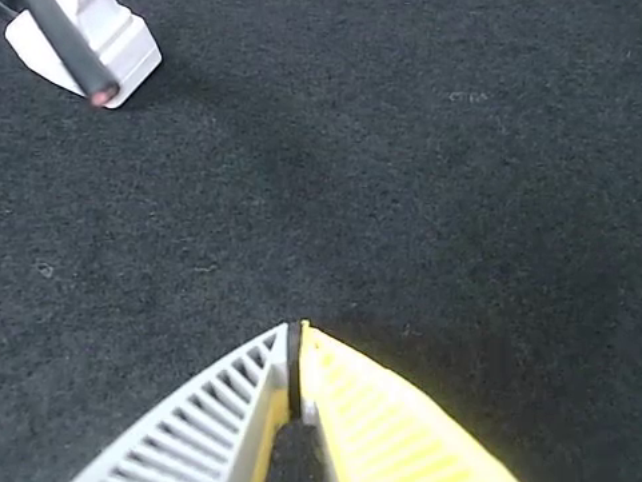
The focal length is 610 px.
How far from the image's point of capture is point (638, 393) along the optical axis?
13.7 centimetres

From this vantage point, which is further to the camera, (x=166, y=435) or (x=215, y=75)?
(x=215, y=75)

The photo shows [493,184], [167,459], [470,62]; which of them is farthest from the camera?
[470,62]

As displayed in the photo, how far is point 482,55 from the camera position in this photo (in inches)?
8.60

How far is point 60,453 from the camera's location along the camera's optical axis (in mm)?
147

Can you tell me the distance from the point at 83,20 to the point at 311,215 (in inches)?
3.86

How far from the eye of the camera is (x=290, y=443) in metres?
0.14

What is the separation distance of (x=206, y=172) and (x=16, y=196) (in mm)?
61

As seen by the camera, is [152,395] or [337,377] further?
[152,395]

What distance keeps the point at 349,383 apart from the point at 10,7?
231 mm

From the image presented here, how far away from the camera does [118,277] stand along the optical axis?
0.18 metres

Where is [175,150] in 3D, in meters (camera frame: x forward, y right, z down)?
(0.203, -0.049, -0.030)

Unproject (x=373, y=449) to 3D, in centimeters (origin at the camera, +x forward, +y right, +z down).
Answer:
(9.2, 0.8, 3.2)

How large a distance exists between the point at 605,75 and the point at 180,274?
0.510 ft

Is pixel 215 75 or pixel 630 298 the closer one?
pixel 630 298

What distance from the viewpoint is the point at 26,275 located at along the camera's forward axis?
0.18 meters

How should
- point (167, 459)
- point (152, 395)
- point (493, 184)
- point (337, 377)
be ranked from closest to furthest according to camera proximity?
point (167, 459), point (337, 377), point (152, 395), point (493, 184)

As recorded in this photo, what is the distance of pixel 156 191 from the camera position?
0.19m

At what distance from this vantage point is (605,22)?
8.73 inches

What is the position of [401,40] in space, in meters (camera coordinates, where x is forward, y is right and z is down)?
(0.229, 0.030, -0.075)

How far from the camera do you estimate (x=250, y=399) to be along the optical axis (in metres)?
0.11

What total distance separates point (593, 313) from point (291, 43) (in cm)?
14.5

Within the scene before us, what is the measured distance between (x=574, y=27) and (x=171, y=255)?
0.541ft
